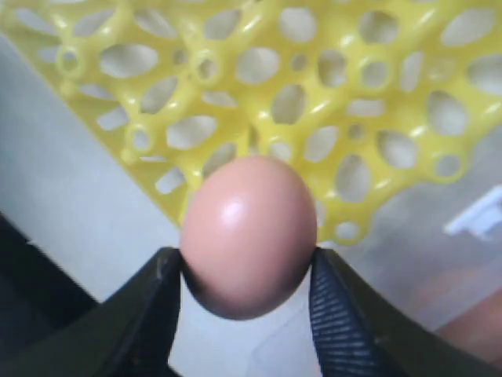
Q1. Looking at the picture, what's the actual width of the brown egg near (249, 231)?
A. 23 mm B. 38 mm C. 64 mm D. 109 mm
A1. B

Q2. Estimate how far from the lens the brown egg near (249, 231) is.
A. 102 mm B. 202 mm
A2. A

